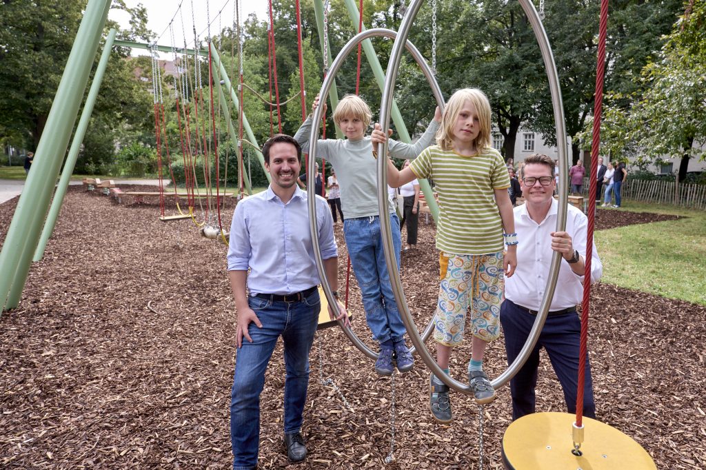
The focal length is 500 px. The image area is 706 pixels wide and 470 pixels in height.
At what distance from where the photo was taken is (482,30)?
84.7 feet

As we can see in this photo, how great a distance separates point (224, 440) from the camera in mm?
3578

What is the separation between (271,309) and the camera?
9.24ft

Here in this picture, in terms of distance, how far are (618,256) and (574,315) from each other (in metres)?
8.35

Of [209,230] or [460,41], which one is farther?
[460,41]

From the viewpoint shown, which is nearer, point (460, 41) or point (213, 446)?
point (213, 446)

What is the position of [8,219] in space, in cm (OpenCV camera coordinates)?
(-942, -42, 1366)

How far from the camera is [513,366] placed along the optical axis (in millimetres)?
2787

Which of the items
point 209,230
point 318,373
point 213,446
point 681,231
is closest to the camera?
point 213,446

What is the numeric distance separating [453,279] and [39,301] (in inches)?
241

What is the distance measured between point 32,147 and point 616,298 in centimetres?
3832

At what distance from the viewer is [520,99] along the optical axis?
80.7ft

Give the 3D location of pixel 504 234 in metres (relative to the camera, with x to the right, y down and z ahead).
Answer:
(0.80, 0.00, 2.63)

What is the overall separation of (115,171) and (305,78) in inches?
918

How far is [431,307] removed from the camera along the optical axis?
22.1ft

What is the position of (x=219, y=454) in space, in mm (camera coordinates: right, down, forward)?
(-910, 1499, 3408)

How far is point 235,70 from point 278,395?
24.2 m

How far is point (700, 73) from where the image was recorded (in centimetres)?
960

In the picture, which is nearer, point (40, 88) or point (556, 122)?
point (556, 122)

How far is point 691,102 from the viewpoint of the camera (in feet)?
32.0

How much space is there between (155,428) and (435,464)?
6.77 feet

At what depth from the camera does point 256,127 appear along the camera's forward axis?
87.5 ft

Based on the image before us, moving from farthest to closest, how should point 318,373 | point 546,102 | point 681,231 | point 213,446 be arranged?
point 546,102
point 681,231
point 318,373
point 213,446
